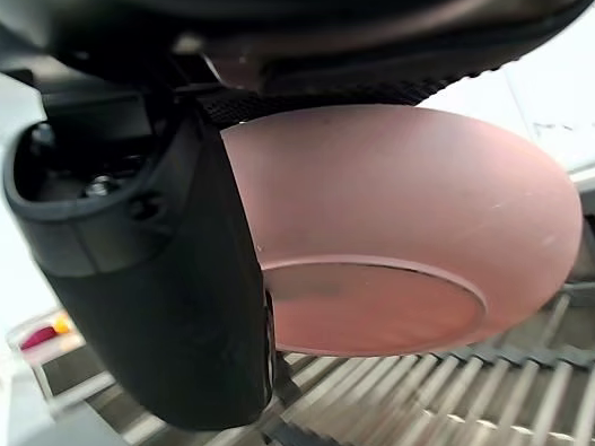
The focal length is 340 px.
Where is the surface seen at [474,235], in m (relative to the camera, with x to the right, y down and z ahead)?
(0.049, 0.003, 0.095)

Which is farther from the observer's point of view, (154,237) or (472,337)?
(472,337)

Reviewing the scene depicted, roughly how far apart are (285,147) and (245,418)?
67 mm

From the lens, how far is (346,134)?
0.301 feet

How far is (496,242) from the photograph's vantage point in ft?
0.318

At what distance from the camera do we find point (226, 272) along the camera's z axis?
0.061 metres

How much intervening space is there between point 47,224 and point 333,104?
7.0 cm

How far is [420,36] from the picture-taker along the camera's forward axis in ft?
0.164

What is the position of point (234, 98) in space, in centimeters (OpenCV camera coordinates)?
(-1.4, -2.8, 7.6)

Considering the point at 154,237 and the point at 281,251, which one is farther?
the point at 281,251

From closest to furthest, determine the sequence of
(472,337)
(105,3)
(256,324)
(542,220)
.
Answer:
1. (105,3)
2. (256,324)
3. (542,220)
4. (472,337)

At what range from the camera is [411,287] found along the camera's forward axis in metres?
0.126

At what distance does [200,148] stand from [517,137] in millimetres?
87

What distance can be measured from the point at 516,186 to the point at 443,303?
0.053 m

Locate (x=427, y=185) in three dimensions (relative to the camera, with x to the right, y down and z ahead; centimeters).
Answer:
(3.5, -1.0, 9.1)

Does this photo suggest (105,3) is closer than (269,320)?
Yes

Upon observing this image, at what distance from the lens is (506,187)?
0.095 m

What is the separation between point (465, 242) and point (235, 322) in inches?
2.64

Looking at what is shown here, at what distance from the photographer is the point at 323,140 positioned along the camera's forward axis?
0.092 metres

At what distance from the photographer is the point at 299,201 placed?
0.092 metres

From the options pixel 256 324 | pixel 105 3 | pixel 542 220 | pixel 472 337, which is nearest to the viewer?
pixel 105 3

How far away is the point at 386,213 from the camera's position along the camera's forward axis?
0.091 m

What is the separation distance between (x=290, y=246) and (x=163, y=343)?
41mm
